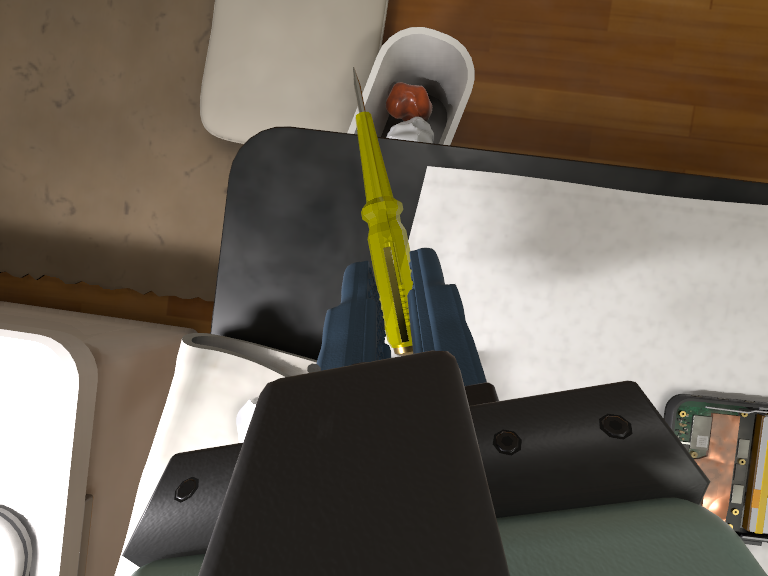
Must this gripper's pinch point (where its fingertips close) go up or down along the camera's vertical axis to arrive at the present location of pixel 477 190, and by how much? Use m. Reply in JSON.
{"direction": "up", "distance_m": 0.051}

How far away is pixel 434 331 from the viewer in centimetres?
10.5

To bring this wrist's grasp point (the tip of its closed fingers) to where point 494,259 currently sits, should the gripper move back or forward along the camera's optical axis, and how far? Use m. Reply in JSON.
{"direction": "forward", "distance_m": 0.046}

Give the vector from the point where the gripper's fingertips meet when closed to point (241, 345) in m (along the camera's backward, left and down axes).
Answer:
(-0.040, 0.081, 0.033)

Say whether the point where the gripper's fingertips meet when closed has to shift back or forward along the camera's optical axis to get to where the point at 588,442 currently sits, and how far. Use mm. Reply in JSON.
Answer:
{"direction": "back", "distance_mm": 98}

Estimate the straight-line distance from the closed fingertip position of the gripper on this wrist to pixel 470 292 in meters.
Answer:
0.064

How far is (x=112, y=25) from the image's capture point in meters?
0.473

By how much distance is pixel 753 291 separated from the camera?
0.198 m

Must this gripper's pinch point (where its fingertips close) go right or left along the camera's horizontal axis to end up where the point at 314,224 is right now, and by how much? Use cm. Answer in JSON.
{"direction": "left", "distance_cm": 4.5}

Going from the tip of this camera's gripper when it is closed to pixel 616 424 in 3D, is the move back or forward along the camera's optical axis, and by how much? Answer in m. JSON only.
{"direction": "back", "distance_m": 0.097}

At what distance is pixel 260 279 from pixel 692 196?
0.242 m

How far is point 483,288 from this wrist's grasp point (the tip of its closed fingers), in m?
0.069

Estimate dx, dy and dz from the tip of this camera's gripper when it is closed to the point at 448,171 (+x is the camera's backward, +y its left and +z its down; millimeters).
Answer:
(-45, -30, -62)

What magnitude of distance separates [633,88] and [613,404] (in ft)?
1.749

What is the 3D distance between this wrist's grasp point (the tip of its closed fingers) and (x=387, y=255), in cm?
1.4

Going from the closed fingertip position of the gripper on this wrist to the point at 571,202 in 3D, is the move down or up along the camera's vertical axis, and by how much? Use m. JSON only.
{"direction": "up", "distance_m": 0.044}

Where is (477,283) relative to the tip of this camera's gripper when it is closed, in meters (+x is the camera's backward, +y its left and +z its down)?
(-0.047, -0.047, 0.000)

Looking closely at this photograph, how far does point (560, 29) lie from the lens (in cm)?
45.0

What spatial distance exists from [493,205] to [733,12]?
1.680ft

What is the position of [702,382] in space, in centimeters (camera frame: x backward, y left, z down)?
(-20.1, -17.3, 5.1)
